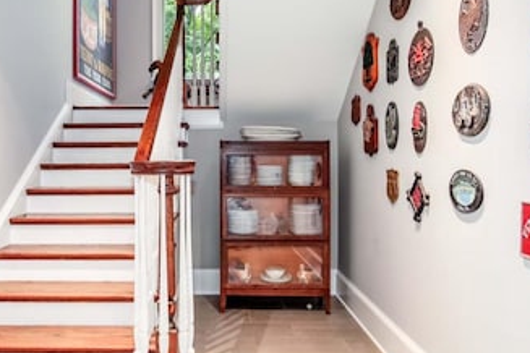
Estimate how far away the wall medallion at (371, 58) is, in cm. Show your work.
Endpoints: (371, 31), (370, 91)
Actual size ≈ 39.9 cm
Size in pixels = √((371 − 370)² + (91 − 31)²) = 60 px
Focal length ≈ 500 px
Depth = focal length × actual size ÷ size in pixels = 500 × 39.9 ÷ 60 = 332.5 cm
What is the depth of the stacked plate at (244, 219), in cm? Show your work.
Endpoints: (242, 199), (242, 235)
Actual size ≈ 28.0 cm
Size in pixels = 235 − 199 = 36 px
Depth = focal length × actual size ÷ size in pixels = 500 × 28.0 ÷ 36 = 388.9 cm
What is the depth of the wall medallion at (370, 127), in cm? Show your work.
Endpoints: (370, 104), (370, 156)
Actual size ≈ 35.0 cm
Size in pixels = 156 − 104 = 52 px
Depth = focal length × actual size ÷ size in pixels = 500 × 35.0 ÷ 52 = 336.5 cm
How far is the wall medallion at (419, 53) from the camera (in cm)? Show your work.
Endpoints: (423, 22), (415, 86)
Actual size ≈ 31.4 cm
Size in pixels = √((423 − 415)² + (86 − 22)²) = 64 px
Depth = focal length × actual size ÷ size in pixels = 500 × 31.4 ÷ 64 = 245.3 cm
